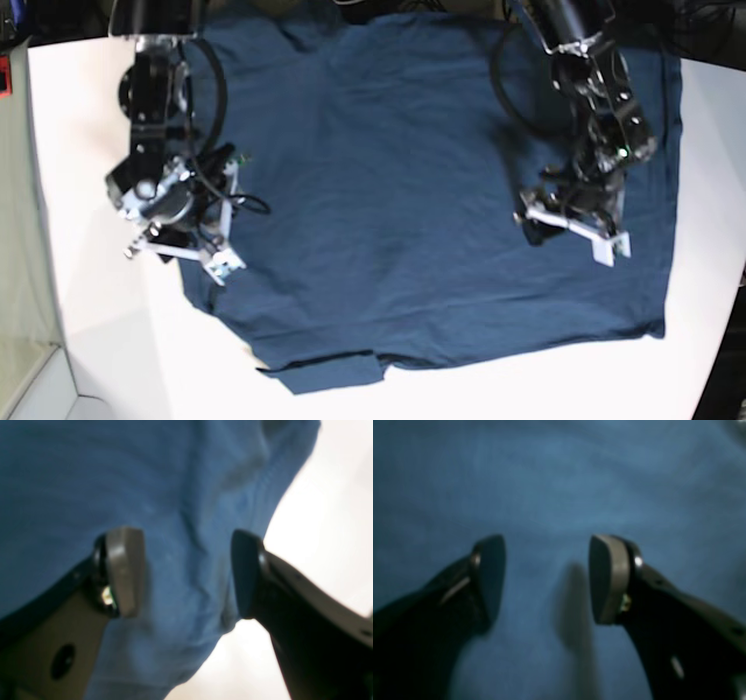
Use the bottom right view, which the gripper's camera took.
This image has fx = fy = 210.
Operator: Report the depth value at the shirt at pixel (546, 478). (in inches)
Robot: 5.6 in
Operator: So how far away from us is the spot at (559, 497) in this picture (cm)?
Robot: 14.4 cm
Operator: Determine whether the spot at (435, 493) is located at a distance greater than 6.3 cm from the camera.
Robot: yes
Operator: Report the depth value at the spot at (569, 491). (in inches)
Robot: 5.8 in
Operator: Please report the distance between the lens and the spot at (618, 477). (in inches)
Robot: 6.5 in
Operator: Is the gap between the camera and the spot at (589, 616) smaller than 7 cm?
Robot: no
